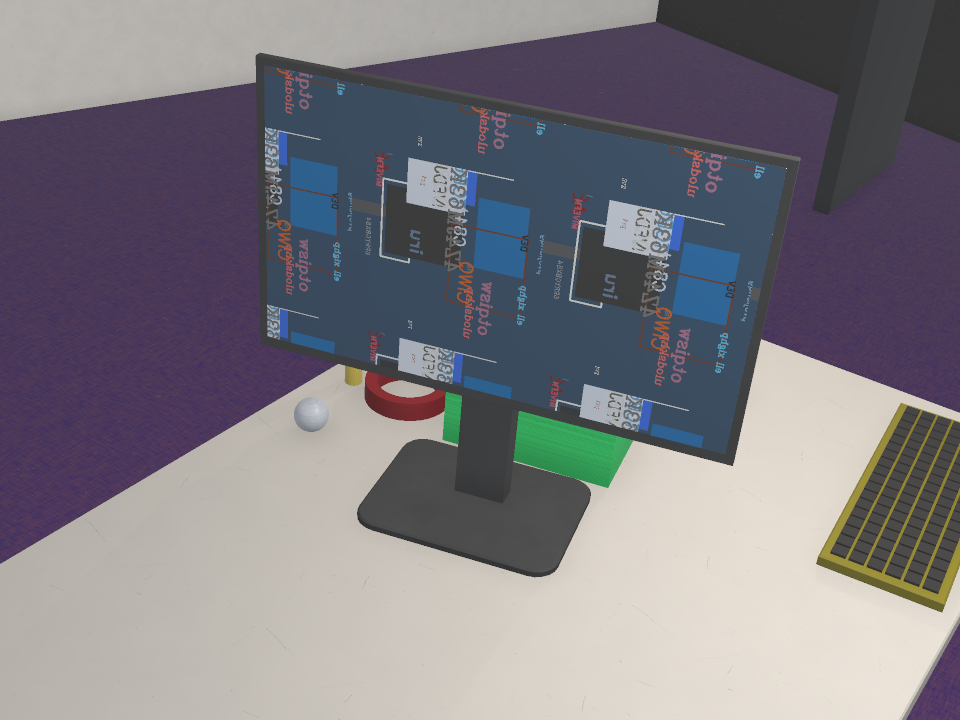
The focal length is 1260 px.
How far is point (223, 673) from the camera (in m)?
1.12
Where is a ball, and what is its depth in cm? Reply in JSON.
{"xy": [311, 414], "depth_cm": 142.5}
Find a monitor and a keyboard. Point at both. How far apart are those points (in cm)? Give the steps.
Monitor: at (512, 284), depth ≈ 120.3 cm
Keyboard: at (904, 512), depth ≈ 137.5 cm
Offset across the image ≈ 49.3 cm
Depth offset = 137.5 - 120.3 = 17.2 cm
Total distance = √(offset across the image² + depth offset²) = √(49.3² + 17.2²) = 52.2 cm
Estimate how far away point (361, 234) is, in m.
1.24
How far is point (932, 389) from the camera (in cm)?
322.0
